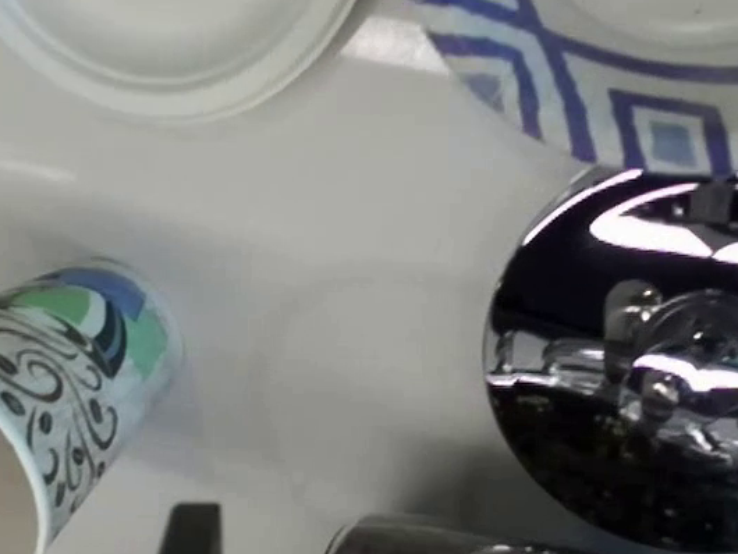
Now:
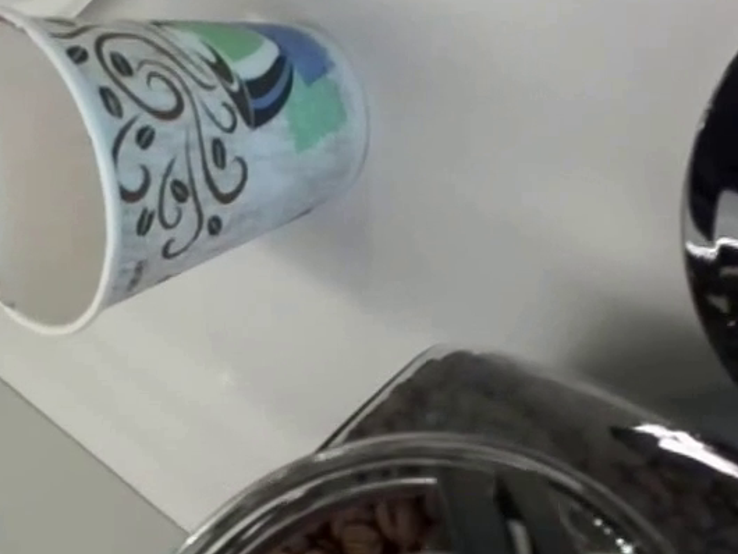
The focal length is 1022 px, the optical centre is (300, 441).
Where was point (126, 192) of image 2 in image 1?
[46, 477]
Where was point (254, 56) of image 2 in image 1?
[90, 312]
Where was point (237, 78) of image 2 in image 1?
[88, 339]
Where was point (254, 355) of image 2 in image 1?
[96, 539]
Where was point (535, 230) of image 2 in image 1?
[353, 400]
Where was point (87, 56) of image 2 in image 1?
out of view
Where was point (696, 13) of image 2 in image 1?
[454, 231]
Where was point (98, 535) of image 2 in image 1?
out of view
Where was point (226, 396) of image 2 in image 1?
out of view
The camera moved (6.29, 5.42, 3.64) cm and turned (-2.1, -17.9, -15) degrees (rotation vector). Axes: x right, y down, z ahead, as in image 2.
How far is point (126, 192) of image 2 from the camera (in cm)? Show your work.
Same point in image 1: (46, 477)
Lens distortion: small
With the camera's turn undone = (46, 477) rotated by (2.1, 17.9, 15) degrees = (371, 415)
Disparity in x = 371 - 126 = 245 px
Pixels from centre = 371 - 300 = 71 px
Depth = (focal length * move right - pixels from centre * move ahead) / disparity = (1022 * 6.29 - 71 * 3.64) / 245 = (6428.38 - 258.44) / 245 = 6169.94 / 245 = 25.2 cm
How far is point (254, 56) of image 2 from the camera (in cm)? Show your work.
Same point in image 1: (90, 312)
Lens distortion: small
With the camera's turn undone = (90, 312) rotated by (2.1, 17.9, 15) degrees = (454, 267)
Disparity in y = 267 - 56 = 211 px
Pixels from centre = 267 - 441 = -174 px
Depth = (focal length * move down - pixels from centre * move ahead) / disparity = (1022 * 5.42 - (-174) * 3.64) / 211 = (5539.24 - (-633.36)) / 211 = 6172.6 / 211 = 29.3 cm
